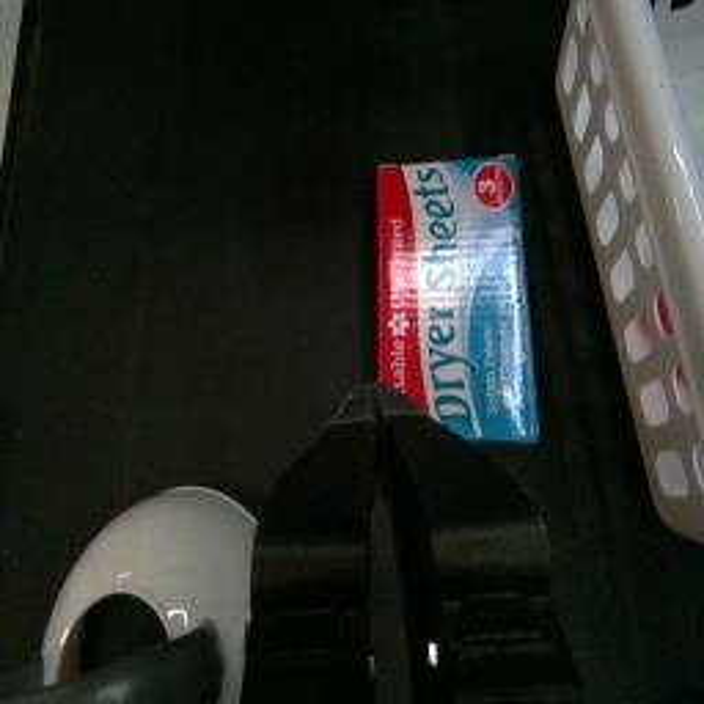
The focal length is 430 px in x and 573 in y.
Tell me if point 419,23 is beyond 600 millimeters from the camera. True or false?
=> false
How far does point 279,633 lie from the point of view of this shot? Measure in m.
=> about 0.070 meters
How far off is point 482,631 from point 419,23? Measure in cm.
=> about 24.5 centimeters
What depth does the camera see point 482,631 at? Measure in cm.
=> about 6.9 centimeters
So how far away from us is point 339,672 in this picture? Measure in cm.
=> about 6.6 centimeters
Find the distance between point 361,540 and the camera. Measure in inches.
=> about 2.9 inches
